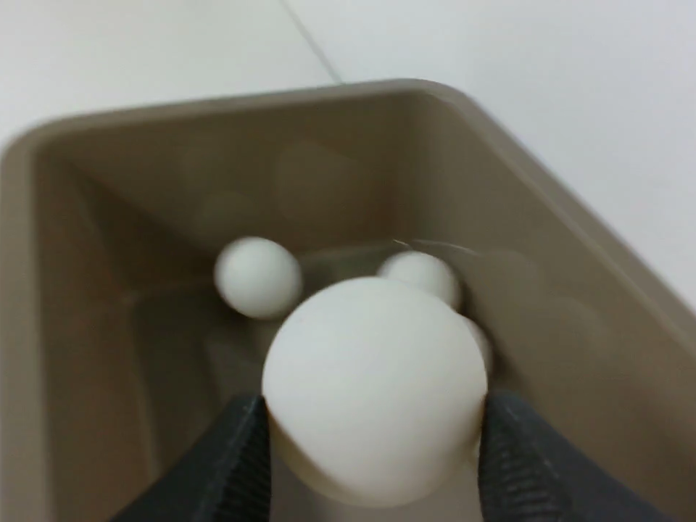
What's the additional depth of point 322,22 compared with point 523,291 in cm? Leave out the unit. 27.5
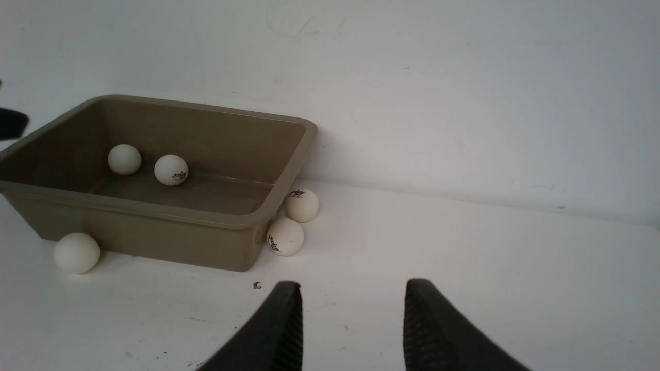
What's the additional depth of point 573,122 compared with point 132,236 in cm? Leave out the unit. 7.8
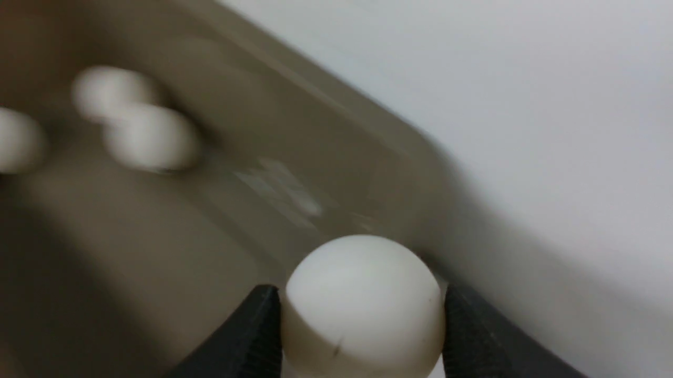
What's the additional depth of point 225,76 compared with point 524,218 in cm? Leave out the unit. 5.8
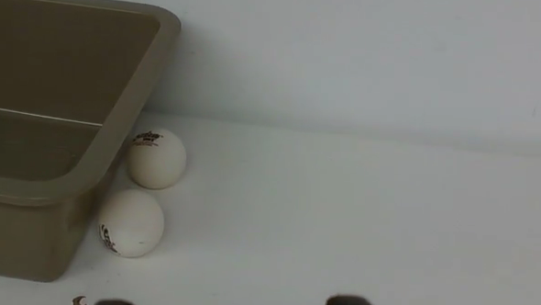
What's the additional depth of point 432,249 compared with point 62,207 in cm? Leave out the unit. 10.0
